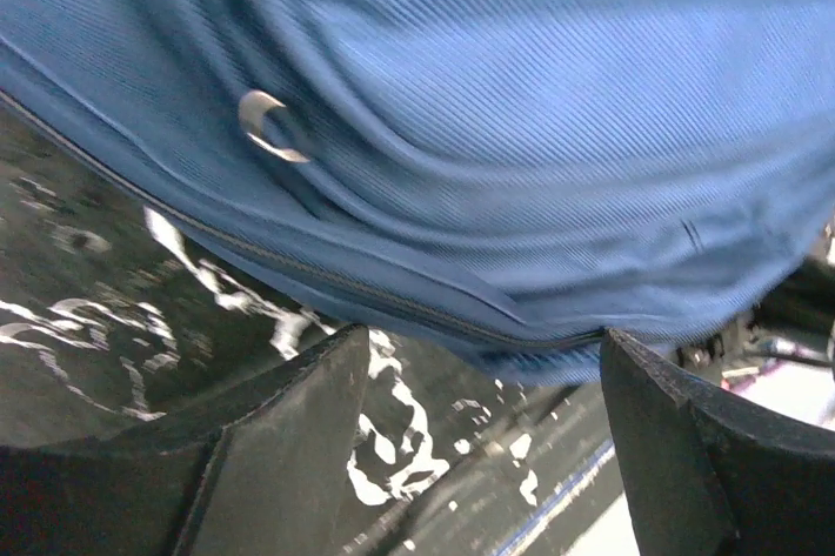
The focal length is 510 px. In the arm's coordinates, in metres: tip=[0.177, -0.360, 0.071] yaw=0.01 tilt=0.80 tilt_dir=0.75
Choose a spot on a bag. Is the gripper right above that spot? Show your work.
Bag: at (518, 171)
Where the gripper would land: (481, 339)
Gap right in the picture ≈ -0.009 m (as if seen from straight overhead; perspective puts the point's pixel right of the landing spot)
Gap up in the picture ≈ 0.054 m
Picture right, in the arm's axes = (cos(yaw), sin(yaw)) = (cos(0.01), sin(0.01)) = (1.000, 0.010)
Picture up, in the arm's axes = (-sin(yaw), cos(yaw)) = (-0.010, 1.000)
Move = gap right · picture right + gap up · picture up = -0.009 · (1.000, 0.010) + 0.054 · (-0.010, 1.000) = (-0.010, 0.054) m
New position = tip + move = (0.177, -0.360) + (-0.010, 0.054) = (0.167, -0.306) m
Distance to move = √((-0.010)² + 0.054²) = 0.055 m
Lined up (within 0.02 m)? 0.055 ≥ 0.02, so no
